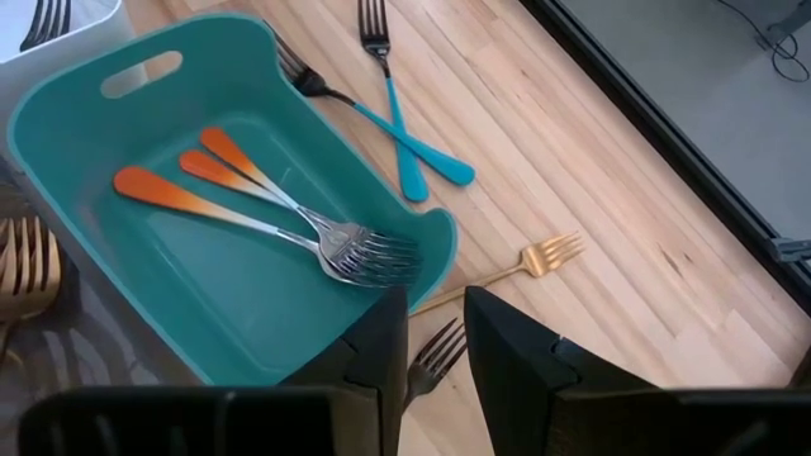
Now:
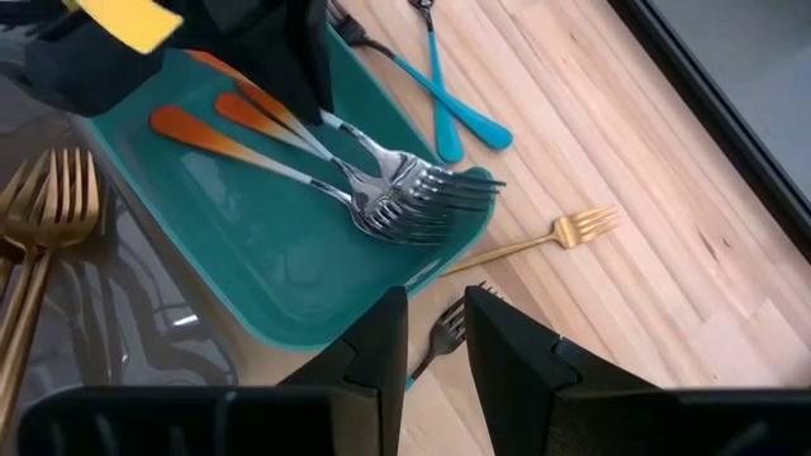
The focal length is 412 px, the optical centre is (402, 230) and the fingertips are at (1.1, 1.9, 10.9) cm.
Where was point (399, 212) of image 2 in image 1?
[366, 255]
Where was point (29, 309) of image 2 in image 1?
out of view
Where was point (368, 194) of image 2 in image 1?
[334, 240]
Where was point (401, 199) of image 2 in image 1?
[366, 243]
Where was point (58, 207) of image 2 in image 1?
[17, 278]
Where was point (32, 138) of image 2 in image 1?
out of view
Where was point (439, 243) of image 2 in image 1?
[407, 284]
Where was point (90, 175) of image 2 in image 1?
[51, 244]
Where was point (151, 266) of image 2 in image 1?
[113, 332]
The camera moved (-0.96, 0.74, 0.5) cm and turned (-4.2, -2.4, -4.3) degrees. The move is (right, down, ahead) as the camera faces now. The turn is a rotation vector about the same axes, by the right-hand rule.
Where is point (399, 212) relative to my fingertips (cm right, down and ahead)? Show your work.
Same point in image 1: (366, 255)
Lens distortion: small
With the camera's turn undone = (366, 255) rotated by (4.2, 2.4, 4.3) degrees = (383, 223)
Disparity in x = 383 - 399 = -16 px
Pixels from centre = 383 - 402 = -19 px
Depth = (focal length · move right - pixels from centre · move ahead) / disparity = (412 · (-0.96) - (-19) · 0.5) / (-16) = (-395.52 - (-9.5)) / (-16) = -386.02 / (-16) = 24.1 cm
Right of the camera = (x - centre x) · depth / focal length = (399 - 402) · 24.1 / 412 = -0.2 cm
Down from the camera = (y - centre y) · depth / focal length = (212 - 230) · 24.1 / 412 = -1.1 cm
From the fingertips = (right, down, depth) - fingertips = (-0.2, -1.1, 24.1) - (1.1, 1.9, 10.9) = (-1.3, -3.0, 13.2) cm
Would closing now pinch that exact spot? no
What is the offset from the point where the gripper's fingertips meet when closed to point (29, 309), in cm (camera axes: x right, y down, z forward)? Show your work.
Same point in image 1: out of view, so can't triangulate
Depth by eye ≈ 19.7 cm
Right of the camera ≈ -18.0 cm
Down from the camera ≈ 3.8 cm
From the fingertips = (right, down, depth) - fingertips = (-18.0, 3.8, 19.7) - (1.1, 1.9, 10.9) = (-19.1, 1.9, 8.8) cm
Would closing now pinch that exact spot? no
